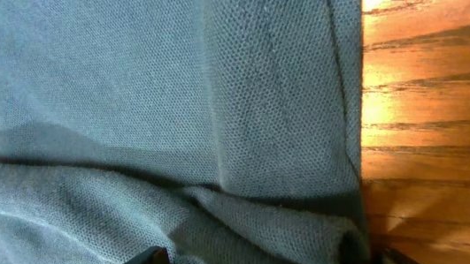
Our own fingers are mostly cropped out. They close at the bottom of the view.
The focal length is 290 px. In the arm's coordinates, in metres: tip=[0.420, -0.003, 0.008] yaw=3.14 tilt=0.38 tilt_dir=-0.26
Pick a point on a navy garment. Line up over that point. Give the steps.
Navy garment: pixel (174, 104)
Going straight down, the gripper lands at: (271, 262)
Offset right in the picture ≈ -0.044 m
Offset up in the picture ≈ 0.048 m
Picture right, in the arm's axes = (cos(yaw), sin(yaw)) = (cos(3.14), sin(3.14)) = (-1.000, 0.002)
Picture up, in the arm's axes = (-sin(yaw), cos(yaw)) = (-0.002, -1.000)
Move = offset right · picture right + offset up · picture up = -0.044 · (-1.000, 0.002) + 0.048 · (-0.002, -1.000) = (0.044, -0.048) m
New position = tip + move = (0.420, -0.003) + (0.044, -0.048) = (0.464, -0.051) m
Distance to move = √(0.044² + (-0.048)²) = 0.065 m
Lined up before moving (within 0.02 m)? 0.065 ≥ 0.02, so no
